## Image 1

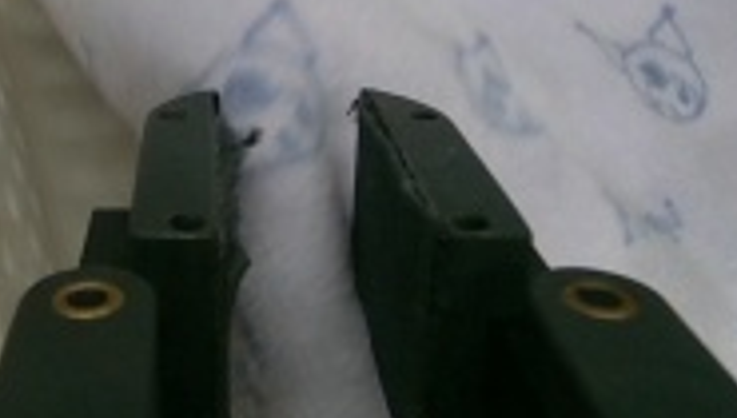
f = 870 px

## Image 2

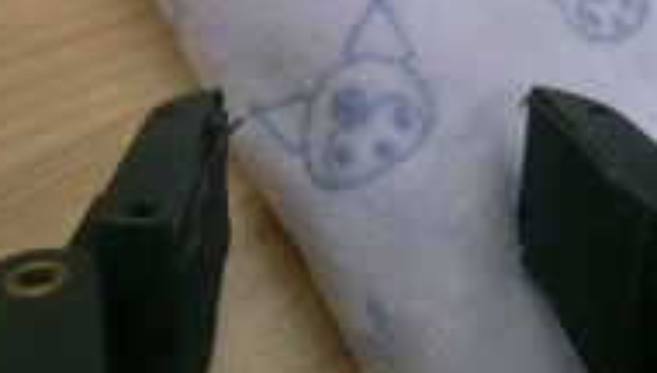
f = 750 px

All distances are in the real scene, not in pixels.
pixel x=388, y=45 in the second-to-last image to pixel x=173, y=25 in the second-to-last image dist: 3.1 cm
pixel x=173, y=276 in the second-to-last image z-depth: 7.6 cm
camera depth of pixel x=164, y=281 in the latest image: 7.1 cm
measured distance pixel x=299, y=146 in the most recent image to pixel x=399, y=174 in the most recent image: 1.7 cm
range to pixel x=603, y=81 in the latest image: 11.0 cm
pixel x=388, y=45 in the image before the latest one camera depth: 12.7 cm
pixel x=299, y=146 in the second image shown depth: 10.4 cm
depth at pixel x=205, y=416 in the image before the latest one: 7.9 cm
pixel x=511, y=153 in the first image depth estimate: 13.6 cm
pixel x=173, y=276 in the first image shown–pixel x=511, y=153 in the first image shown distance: 7.2 cm
